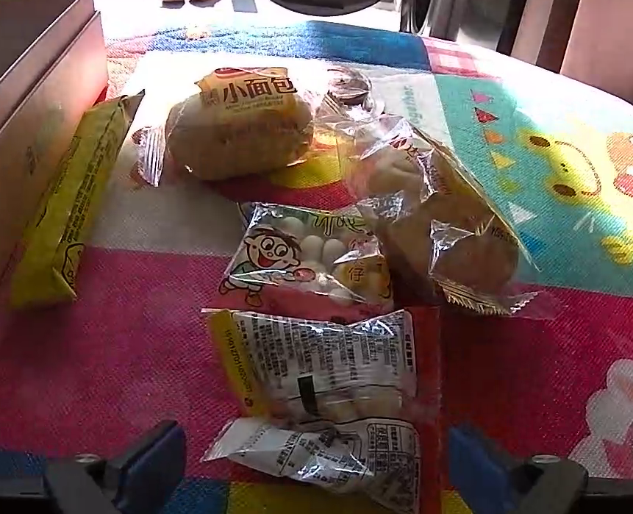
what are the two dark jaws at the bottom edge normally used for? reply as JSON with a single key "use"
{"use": "gripping and holding objects"}
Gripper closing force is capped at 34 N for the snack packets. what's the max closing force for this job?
The closing force is capped at 34 N.
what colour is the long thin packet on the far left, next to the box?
yellow
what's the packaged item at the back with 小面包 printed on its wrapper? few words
a small wrapped bread roll
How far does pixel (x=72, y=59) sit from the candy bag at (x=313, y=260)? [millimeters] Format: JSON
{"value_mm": 175}
